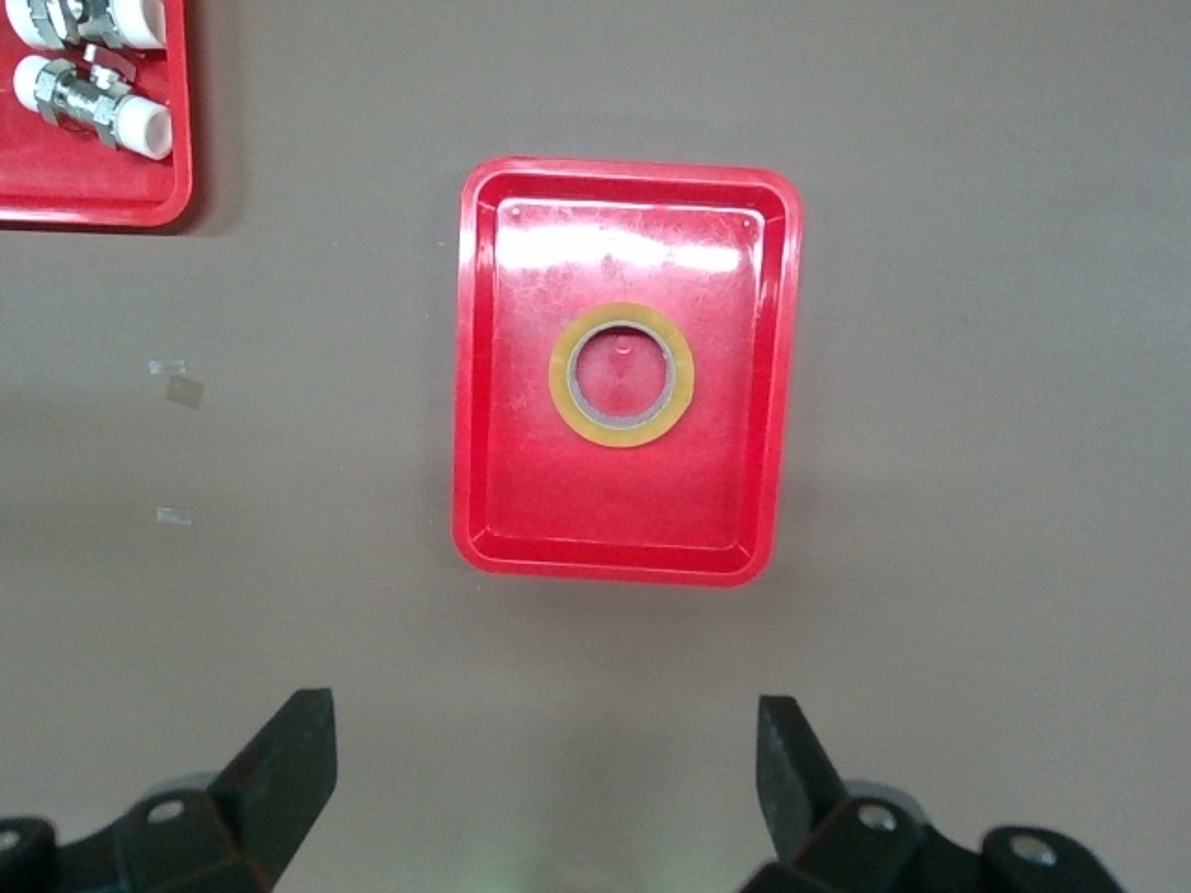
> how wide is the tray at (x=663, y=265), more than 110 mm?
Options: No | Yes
Yes
